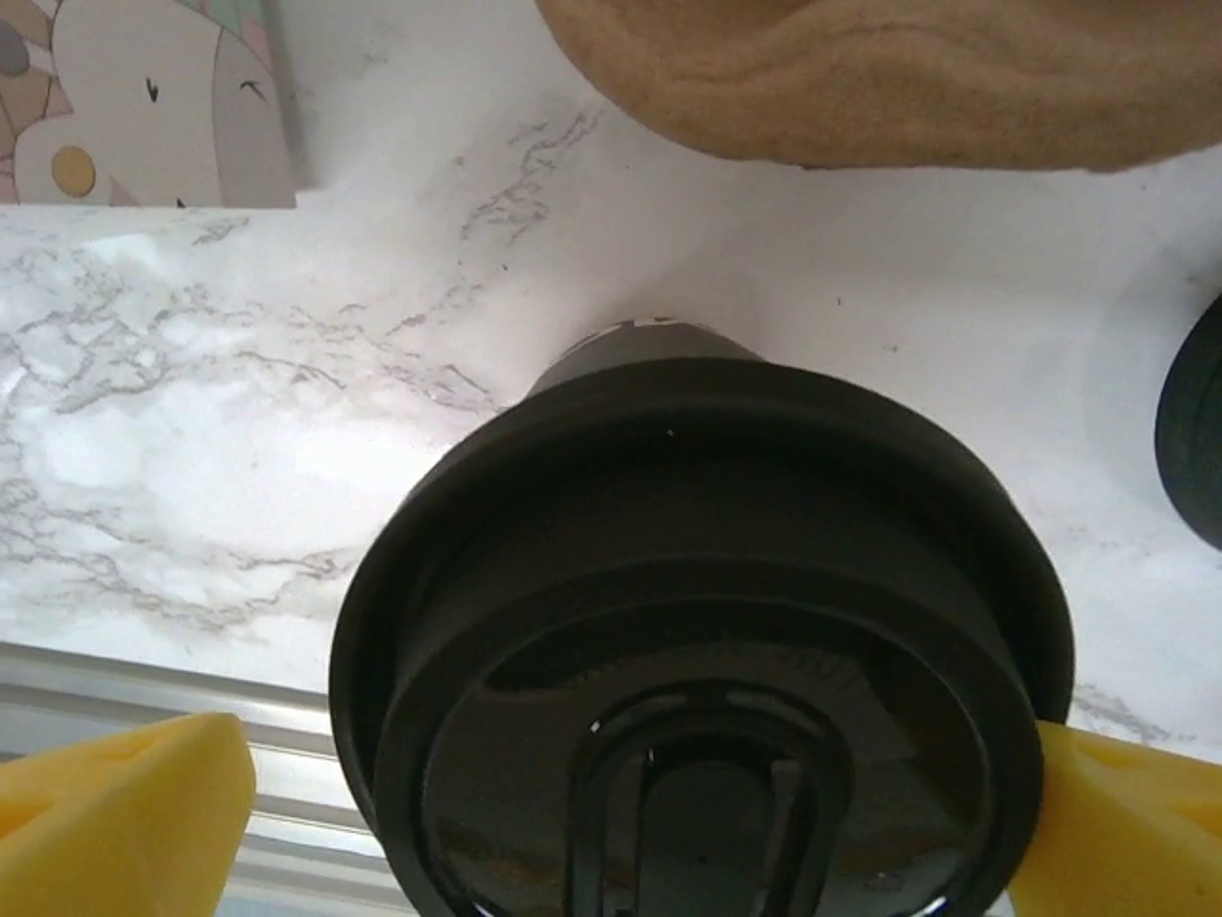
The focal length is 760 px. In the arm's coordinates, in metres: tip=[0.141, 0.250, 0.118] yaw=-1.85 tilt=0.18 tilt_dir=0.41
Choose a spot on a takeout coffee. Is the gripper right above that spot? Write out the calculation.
Takeout coffee: at (707, 652)
Spot straight below the gripper: (614, 750)
Gap right in the image ≈ 0.011 m
Gap up in the image ≈ 0.023 m
Image right, in the arm's axes = (cos(yaw), sin(yaw)) = (cos(-1.85), sin(-1.85)) = (-0.276, -0.961)
Image up, in the arm's axes = (-sin(yaw), cos(yaw)) = (0.961, -0.276)
Move = gap right · image right + gap up · image up = 0.011 · (-0.276, -0.961) + 0.023 · (0.961, -0.276) = (0.019, -0.017) m
New position = tip + move = (0.141, 0.250) + (0.019, -0.017) = (0.160, 0.233) m
Length of the move = √(0.019² + (-0.017)²) = 0.025 m
Lined up (within 0.02 m)? 0.025 ≥ 0.02, so no
